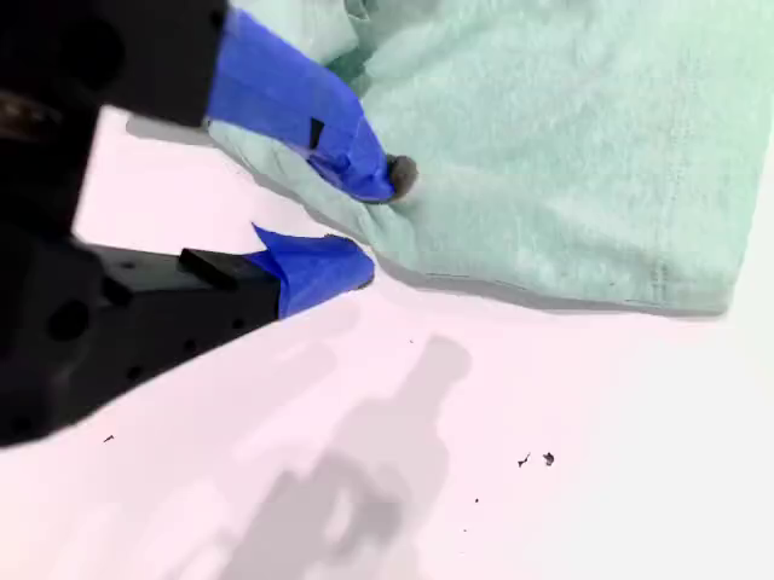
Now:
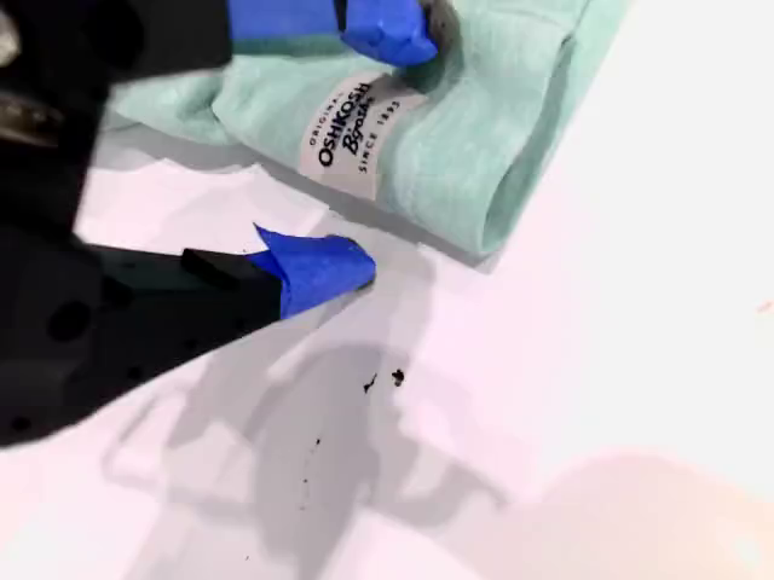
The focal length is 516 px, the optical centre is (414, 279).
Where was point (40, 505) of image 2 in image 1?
[197, 512]
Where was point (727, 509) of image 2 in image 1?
out of view
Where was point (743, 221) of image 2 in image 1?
out of view
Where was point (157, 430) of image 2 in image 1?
[309, 454]
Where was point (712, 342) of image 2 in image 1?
out of view
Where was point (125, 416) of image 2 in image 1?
[279, 439]
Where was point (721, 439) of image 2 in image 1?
out of view
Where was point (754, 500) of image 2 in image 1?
out of view
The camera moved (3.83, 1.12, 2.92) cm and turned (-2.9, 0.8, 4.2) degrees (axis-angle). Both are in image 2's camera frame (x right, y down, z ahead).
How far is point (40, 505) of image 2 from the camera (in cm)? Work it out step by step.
Match in image 1: (197, 512)
Lens distortion: too large to triangulate
Depth ≈ 15.6 cm
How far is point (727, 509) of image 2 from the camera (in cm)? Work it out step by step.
Match in image 1: out of view, so can't triangulate
Depth ≈ 8.8 cm
